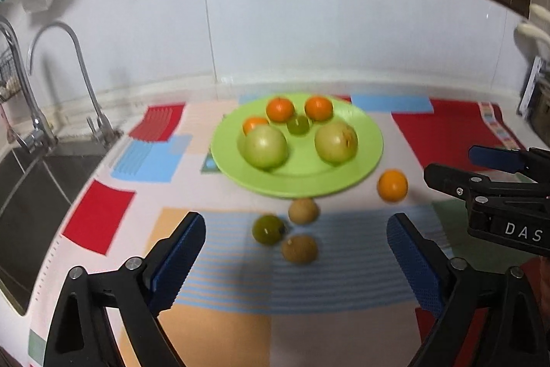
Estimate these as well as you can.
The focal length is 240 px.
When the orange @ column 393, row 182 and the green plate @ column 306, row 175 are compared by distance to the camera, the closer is the orange.
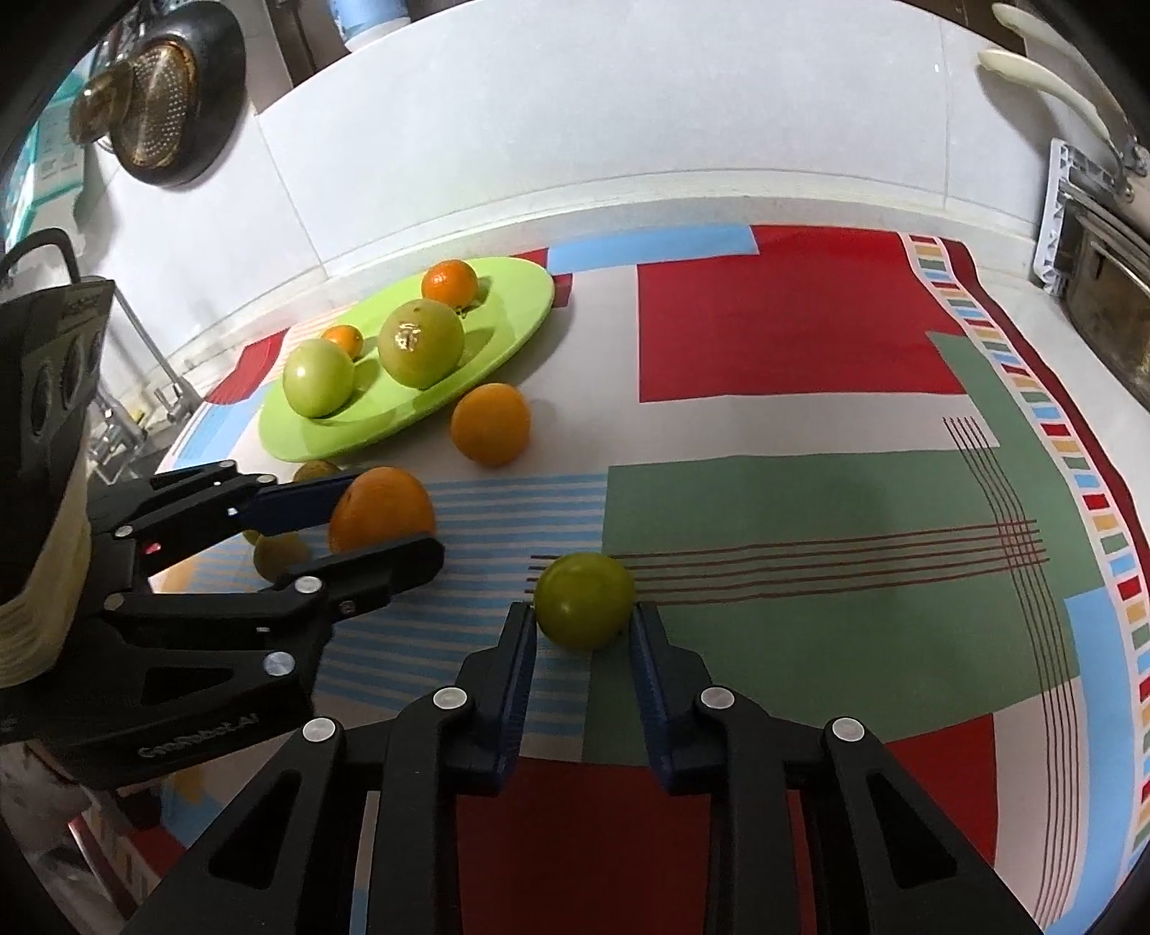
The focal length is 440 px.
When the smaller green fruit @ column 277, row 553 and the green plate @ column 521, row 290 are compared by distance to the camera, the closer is the smaller green fruit.
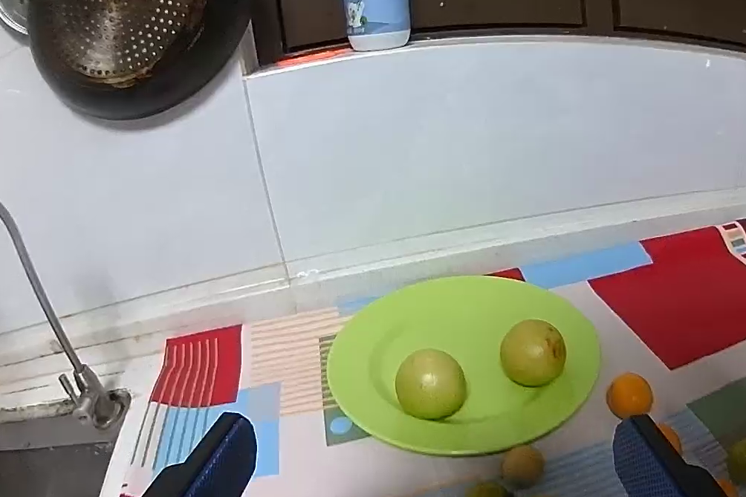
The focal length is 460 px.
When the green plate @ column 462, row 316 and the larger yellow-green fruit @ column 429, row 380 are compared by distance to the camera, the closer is the larger yellow-green fruit.
